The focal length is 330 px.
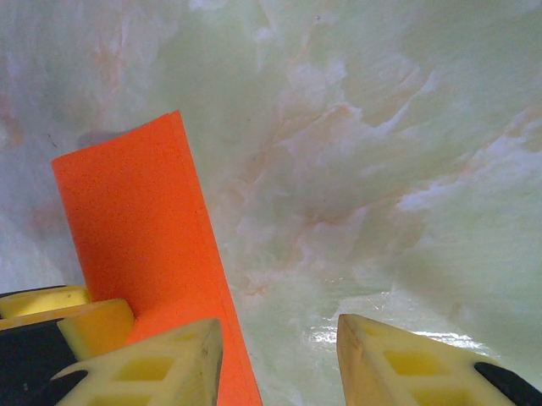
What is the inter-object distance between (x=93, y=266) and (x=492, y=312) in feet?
0.65

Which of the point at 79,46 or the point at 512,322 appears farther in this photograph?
the point at 79,46

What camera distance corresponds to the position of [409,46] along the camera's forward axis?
90 mm

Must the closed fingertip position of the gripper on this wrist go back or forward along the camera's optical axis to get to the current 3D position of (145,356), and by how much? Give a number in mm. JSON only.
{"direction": "back", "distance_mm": 22}

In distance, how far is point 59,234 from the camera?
24.0 centimetres

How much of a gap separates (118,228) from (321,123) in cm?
13.0

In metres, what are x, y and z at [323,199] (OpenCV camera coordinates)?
(0.017, -0.002, 0.114)

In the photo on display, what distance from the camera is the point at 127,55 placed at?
15.7cm

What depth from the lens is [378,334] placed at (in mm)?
77

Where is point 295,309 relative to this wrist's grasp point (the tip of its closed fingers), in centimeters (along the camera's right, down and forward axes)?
(0.7, 0.5, 3.8)

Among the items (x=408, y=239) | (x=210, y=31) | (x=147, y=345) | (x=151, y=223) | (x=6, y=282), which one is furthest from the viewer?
(x=6, y=282)

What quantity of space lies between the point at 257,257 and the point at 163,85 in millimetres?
87

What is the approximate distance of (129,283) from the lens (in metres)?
0.18

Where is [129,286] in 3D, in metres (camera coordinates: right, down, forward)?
(-0.079, 0.046, 0.182)

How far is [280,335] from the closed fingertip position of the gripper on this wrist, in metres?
0.05

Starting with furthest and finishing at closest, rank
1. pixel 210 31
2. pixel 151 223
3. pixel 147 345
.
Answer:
1. pixel 151 223
2. pixel 210 31
3. pixel 147 345

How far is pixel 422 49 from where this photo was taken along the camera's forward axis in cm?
8.8

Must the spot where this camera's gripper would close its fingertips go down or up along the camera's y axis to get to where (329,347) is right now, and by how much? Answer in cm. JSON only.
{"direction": "down", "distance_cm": 1.8}

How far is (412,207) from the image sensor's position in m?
0.10

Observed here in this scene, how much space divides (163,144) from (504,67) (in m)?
0.13

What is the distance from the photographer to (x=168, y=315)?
0.562ft

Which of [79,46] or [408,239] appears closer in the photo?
[408,239]

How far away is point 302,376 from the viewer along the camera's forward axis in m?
0.14

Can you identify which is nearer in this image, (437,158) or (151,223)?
(437,158)

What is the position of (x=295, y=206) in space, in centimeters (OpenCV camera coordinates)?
(0.8, 0.1, 12.1)

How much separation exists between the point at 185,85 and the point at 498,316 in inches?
5.43

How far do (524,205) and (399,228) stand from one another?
0.105 ft
